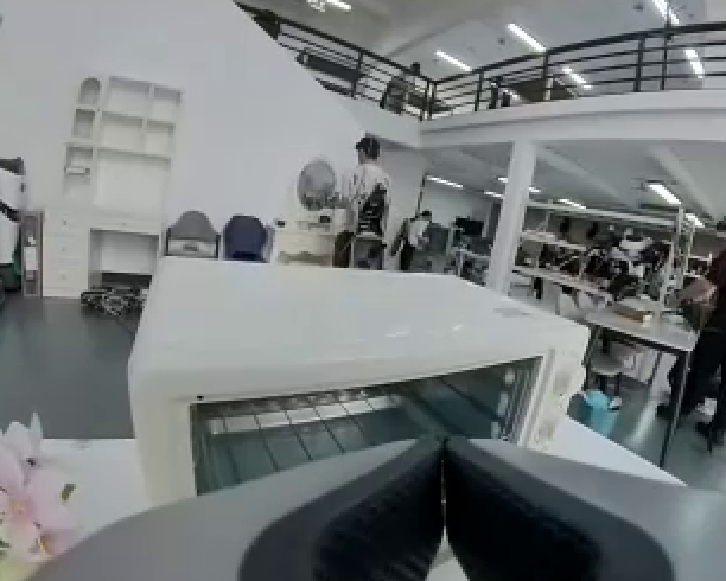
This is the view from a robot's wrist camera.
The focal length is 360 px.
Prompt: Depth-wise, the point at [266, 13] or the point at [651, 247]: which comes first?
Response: the point at [651, 247]

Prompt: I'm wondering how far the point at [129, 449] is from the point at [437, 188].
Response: 7.95m

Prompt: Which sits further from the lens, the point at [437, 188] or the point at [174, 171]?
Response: the point at [437, 188]

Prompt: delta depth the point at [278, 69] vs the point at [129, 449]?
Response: 2.97m

